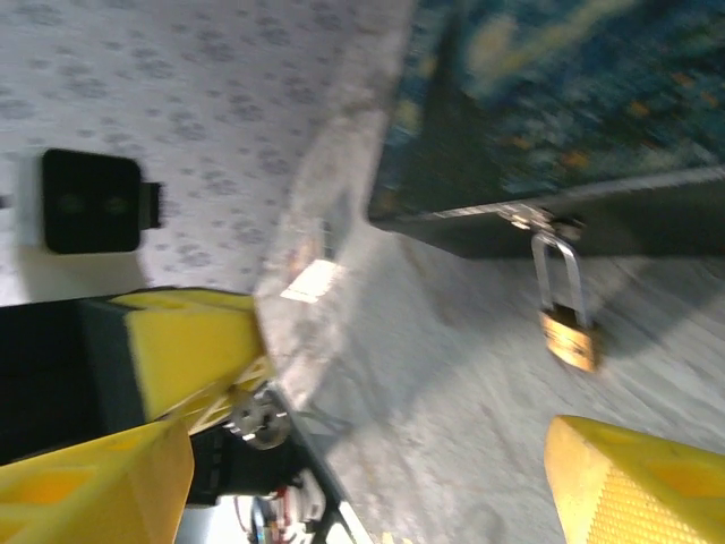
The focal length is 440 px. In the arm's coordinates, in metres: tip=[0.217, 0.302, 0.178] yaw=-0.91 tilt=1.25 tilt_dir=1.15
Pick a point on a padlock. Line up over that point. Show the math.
Padlock: pixel (568, 340)
Where the gripper would land: (707, 482)
Error right in the picture ≈ -0.028 m
Error up in the picture ≈ 0.065 m
Picture right, in the arm's axes = (cos(yaw), sin(yaw)) = (cos(-0.91), sin(-0.91)) = (0.614, -0.790)
Picture up, in the arm's axes = (-sin(yaw), cos(yaw)) = (0.790, 0.614)
Move = error right × picture right + error up × picture up = -0.028 × (0.614, -0.790) + 0.065 × (0.790, 0.614) = (0.034, 0.062) m
Target = tip + move = (0.217, 0.302) + (0.034, 0.062) = (0.251, 0.364) m
Length of the move = √(0.034² + 0.062²) = 0.071 m
Already lined up (within 0.02 m)? 0.071 ≥ 0.02, so no
